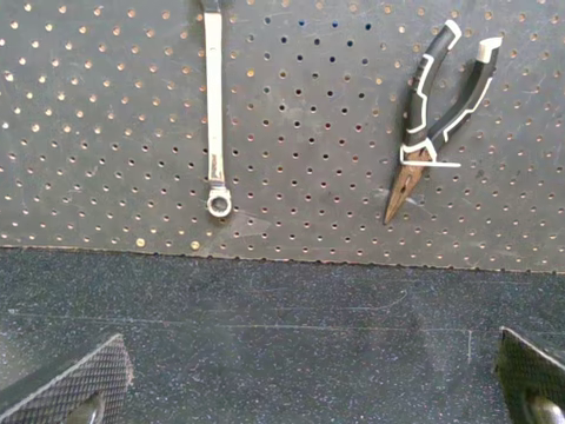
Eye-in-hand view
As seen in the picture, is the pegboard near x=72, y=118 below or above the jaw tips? above
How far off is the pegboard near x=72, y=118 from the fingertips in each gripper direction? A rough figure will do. left: 211 mm, up: 3 mm and forward: 237 mm
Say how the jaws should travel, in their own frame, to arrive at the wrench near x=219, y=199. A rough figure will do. left: 93 mm, down: 70 mm and forward: 240 mm
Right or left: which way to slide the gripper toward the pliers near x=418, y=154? right
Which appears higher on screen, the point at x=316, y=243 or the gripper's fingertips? the point at x=316, y=243
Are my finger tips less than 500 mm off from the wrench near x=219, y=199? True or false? true
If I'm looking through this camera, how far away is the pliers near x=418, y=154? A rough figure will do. 318 mm
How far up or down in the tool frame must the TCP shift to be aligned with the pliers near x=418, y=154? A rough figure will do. down: 25 mm
